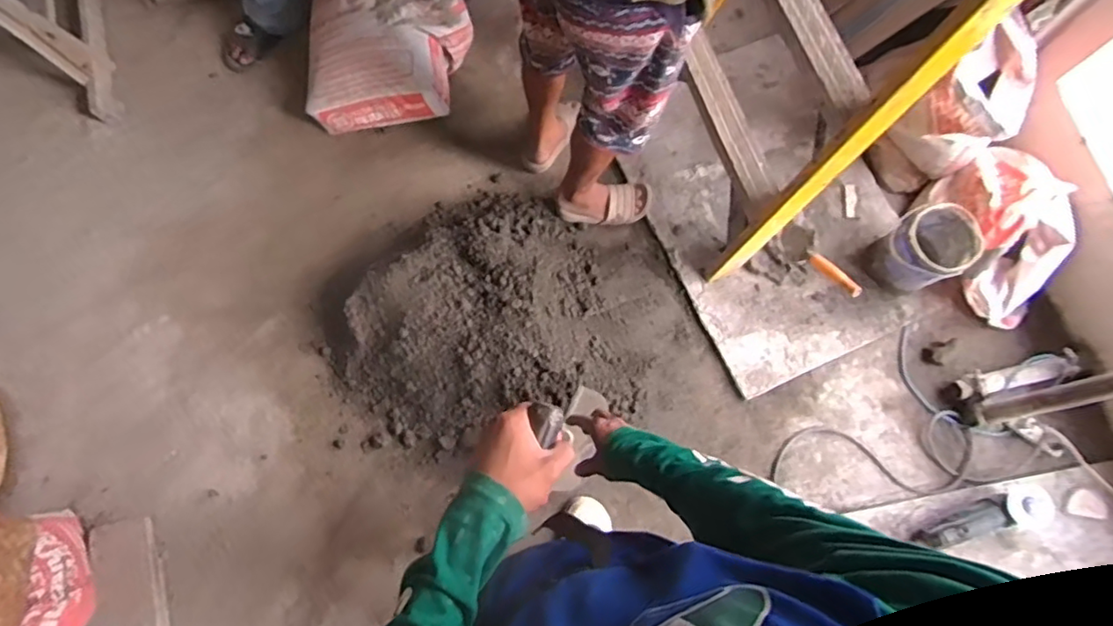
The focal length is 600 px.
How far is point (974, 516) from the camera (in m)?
1.41
